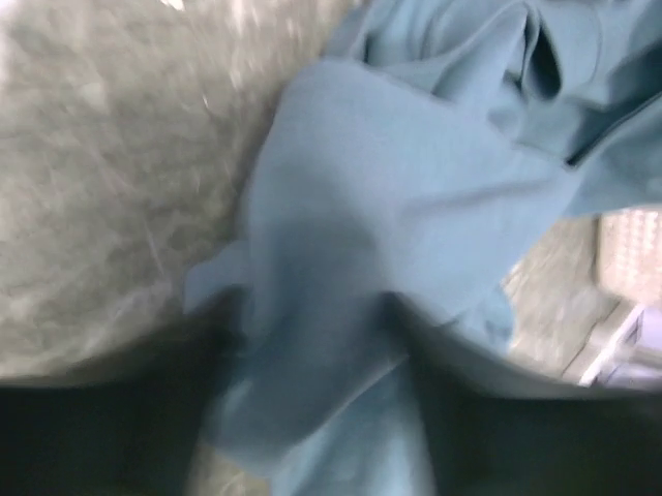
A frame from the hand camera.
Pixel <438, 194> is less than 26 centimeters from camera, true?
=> yes
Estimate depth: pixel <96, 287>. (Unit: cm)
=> ~14.8 centimeters
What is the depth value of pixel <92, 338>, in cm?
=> ~15.0 centimeters
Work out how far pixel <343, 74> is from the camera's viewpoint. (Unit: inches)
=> ~6.1 inches
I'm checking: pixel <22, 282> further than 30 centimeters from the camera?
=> no
